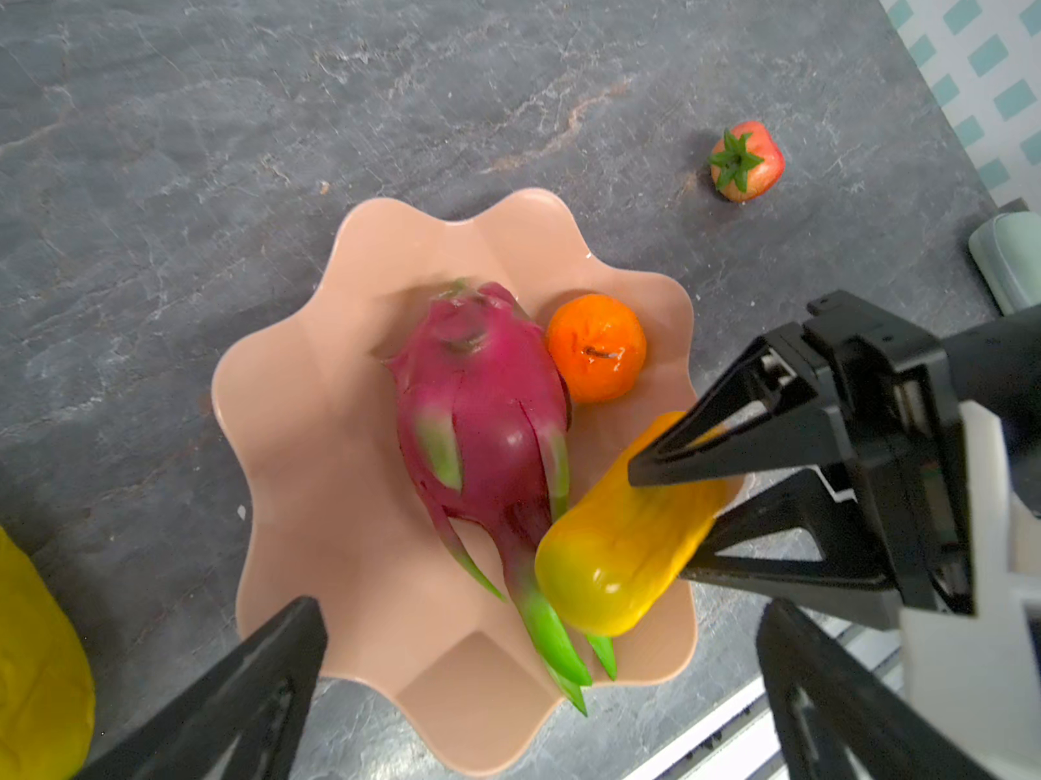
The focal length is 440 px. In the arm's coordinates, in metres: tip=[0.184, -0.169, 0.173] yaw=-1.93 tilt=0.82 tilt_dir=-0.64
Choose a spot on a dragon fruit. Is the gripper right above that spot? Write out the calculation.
Dragon fruit: at (479, 405)
Spot straight below the gripper: (453, 571)
Error right in the image ≈ 0.000 m
Error up in the image ≈ 0.065 m
Image right, in the arm's axes = (cos(yaw), sin(yaw)) = (cos(-1.93), sin(-1.93)) = (-0.352, -0.936)
Image up, in the arm's axes = (-sin(yaw), cos(yaw)) = (0.936, -0.352)
Move = error right × image right + error up × image up = 0.000 × (-0.352, -0.936) + 0.065 × (0.936, -0.352) = (0.061, -0.023) m
New position = tip + move = (0.184, -0.169) + (0.061, -0.023) = (0.245, -0.192) m
Distance to move = √(0.061² + (-0.023)²) = 0.065 m
Lined up (within 0.02 m)? 0.065 ≥ 0.02, so no
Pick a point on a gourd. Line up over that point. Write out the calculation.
Gourd: at (621, 546)
Spot straight below the gripper: (453, 571)
Error right in the image ≈ 0.052 m
Error up in the image ≈ 0.013 m
Image right, in the arm's axes = (cos(yaw), sin(yaw)) = (cos(-1.93), sin(-1.93)) = (-0.352, -0.936)
Image up, in the arm's axes = (-sin(yaw), cos(yaw)) = (0.936, -0.352)
Move = error right × image right + error up × image up = 0.052 × (-0.352, -0.936) + 0.013 × (0.936, -0.352) = (-0.006, -0.053) m
New position = tip + move = (0.184, -0.169) + (-0.006, -0.053) = (0.178, -0.222) m
Distance to move = √((-0.006)² + (-0.053)²) = 0.053 m
Lined up already (within 0.02 m)? 0.053 ≥ 0.02, so no
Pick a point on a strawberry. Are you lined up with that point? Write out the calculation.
Strawberry: at (746, 161)
Spot straight below the gripper: (453, 571)
Error right in the image ≈ 0.210 m
Error up in the image ≈ 0.273 m
Image right, in the arm's axes = (cos(yaw), sin(yaw)) = (cos(-1.93), sin(-1.93)) = (-0.352, -0.936)
Image up, in the arm's axes = (-sin(yaw), cos(yaw)) = (0.936, -0.352)
Move = error right × image right + error up × image up = 0.210 × (-0.352, -0.936) + 0.273 × (0.936, -0.352) = (0.182, -0.293) m
New position = tip + move = (0.184, -0.169) + (0.182, -0.293) = (0.366, -0.462) m
Distance to move = √(0.182² + (-0.293)²) = 0.345 m
Lined up (within 0.02 m)? 0.345 ≥ 0.02, so no
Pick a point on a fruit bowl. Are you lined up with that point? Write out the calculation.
Fruit bowl: at (310, 405)
Spot straight below the gripper: (453, 571)
Error right in the image ≈ -0.075 m
Error up in the image ≈ 0.073 m
Image right, in the arm's axes = (cos(yaw), sin(yaw)) = (cos(-1.93), sin(-1.93)) = (-0.352, -0.936)
Image up, in the arm's axes = (-sin(yaw), cos(yaw)) = (0.936, -0.352)
Move = error right × image right + error up × image up = -0.075 × (-0.352, -0.936) + 0.073 × (0.936, -0.352) = (0.095, 0.045) m
New position = tip + move = (0.184, -0.169) + (0.095, 0.045) = (0.279, -0.124) m
Distance to move = √(0.095² + 0.045²) = 0.105 m
Lined up (within 0.02 m)? 0.105 ≥ 0.02, so no
